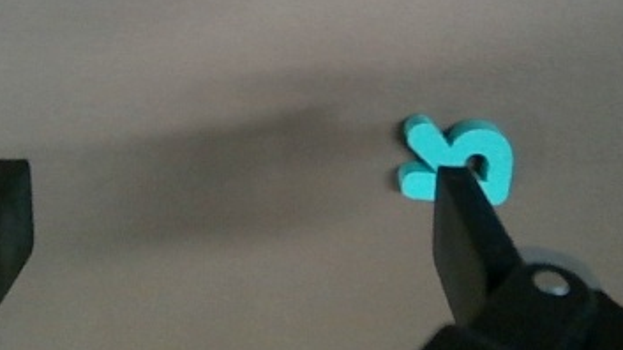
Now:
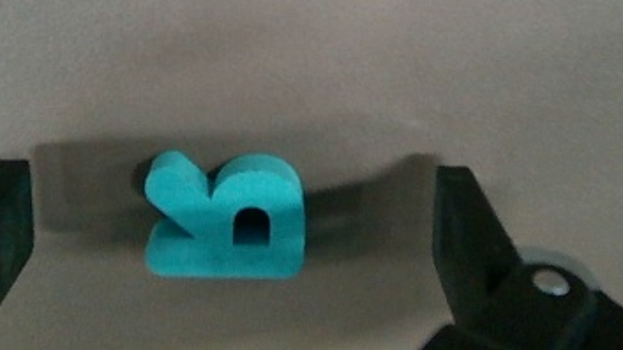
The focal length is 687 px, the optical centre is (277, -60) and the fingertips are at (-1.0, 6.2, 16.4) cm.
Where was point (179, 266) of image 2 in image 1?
[422, 192]
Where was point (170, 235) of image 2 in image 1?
[420, 171]
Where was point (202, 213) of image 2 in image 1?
[444, 157]
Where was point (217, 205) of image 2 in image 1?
[455, 152]
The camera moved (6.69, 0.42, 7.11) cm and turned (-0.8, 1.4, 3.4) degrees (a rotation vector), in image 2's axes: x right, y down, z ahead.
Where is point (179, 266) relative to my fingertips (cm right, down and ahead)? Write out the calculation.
Match in image 1: (422, 192)
Lens distortion: small
With the camera's turn undone = (422, 192) rotated by (0.8, -1.4, -3.4) degrees = (418, 171)
Parallax in x = 418 - 179 = 239 px
Pixels from centre = 418 - 277 = 141 px
Depth = (focal length * move right - pixels from centre * move ahead) / parallax = (687 * 6.69 - 141 * 7.11) / 239 = (4596.03 - 1002.51) / 239 = 3593.52 / 239 = 15.0 cm
Right of the camera = (x - centre x) * depth / focal length = (179 - 277) * 15.0 / 687 = -2.1 cm
Down from the camera = (y - centre y) * depth / focal length = (266 - (-60)) * 15.0 / 687 = 7.1 cm
From the fingertips = (right, down, depth) - fingertips = (-2.1, 7.1, 15.0) - (-1.0, 6.2, 16.4) = (-1.1, 0.9, -1.4) cm
Is that point where the fingertips would close? yes
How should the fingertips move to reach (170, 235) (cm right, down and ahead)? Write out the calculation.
Match in image 1: (420, 171)
Lens distortion: small
With the camera's turn undone = (420, 171) rotated by (0.8, -1.4, -3.4) degrees = (415, 151)
Parallax in x = 415 - 170 = 245 px
Pixels from centre = 415 - 277 = 138 px
Depth = (focal length * move right - pixels from centre * move ahead) / parallax = (687 * 6.69 - 138 * 7.11) / 245 = (4596.03 - 981.18) / 245 = 3614.85 / 245 = 14.8 cm
Right of the camera = (x - centre x) * depth / focal length = (170 - 277) * 14.8 / 687 = -2.3 cm
Down from the camera = (y - centre y) * depth / focal length = (235 - (-60)) * 14.8 / 687 = 6.4 cm
From the fingertips = (right, down, depth) - fingertips = (-2.3, 6.4, 14.8) - (-1.0, 6.2, 16.4) = (-1.3, 0.2, -1.6) cm
Is that point where the fingertips would close? yes
